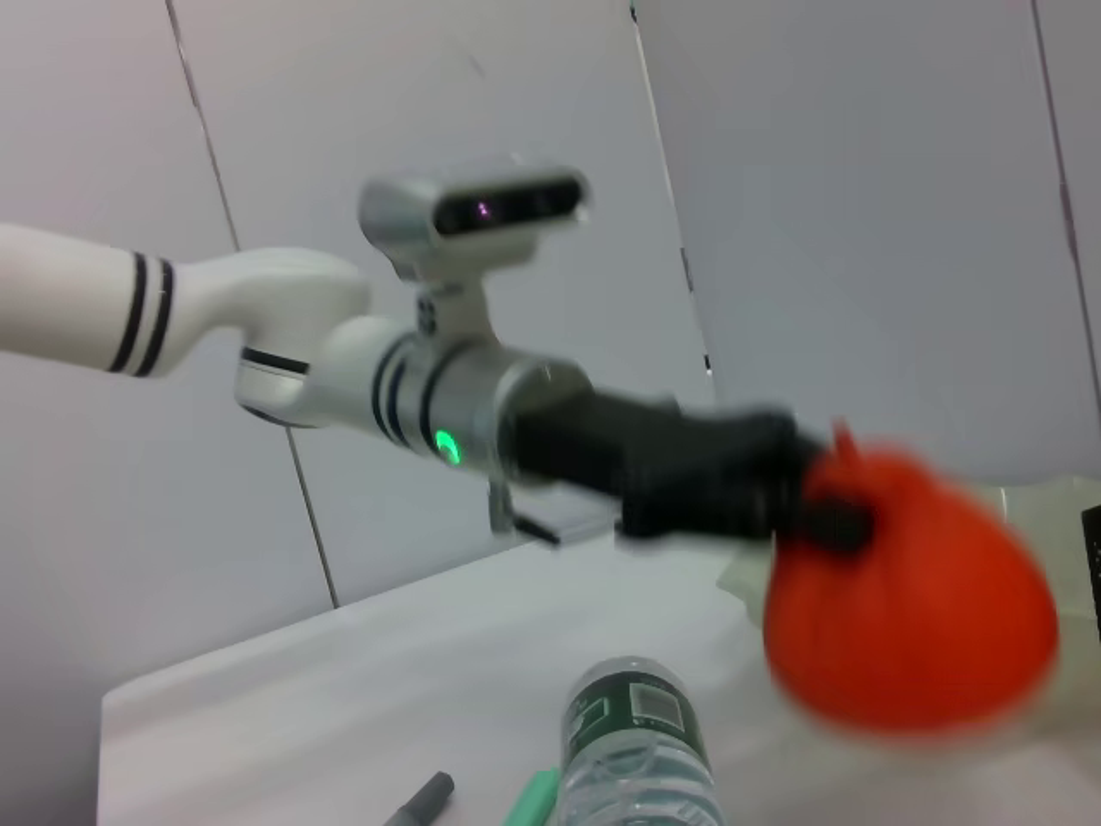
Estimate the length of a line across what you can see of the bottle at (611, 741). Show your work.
Actual size ≈ 5.2 cm
Edges: (563, 741), (701, 741)
Apparent size = 701 - 563 = 138 px
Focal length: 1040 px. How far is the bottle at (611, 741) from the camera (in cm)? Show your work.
Distance from the camera = focal length · actual size / apparent size = 1040 · 5.2 / 138 = 39.2 cm
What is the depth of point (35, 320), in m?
0.461
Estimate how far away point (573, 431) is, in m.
0.410
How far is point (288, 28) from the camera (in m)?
0.834
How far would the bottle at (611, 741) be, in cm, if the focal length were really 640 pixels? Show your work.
Distance from the camera = focal length · actual size / apparent size = 640 · 5.2 / 138 = 24.1 cm
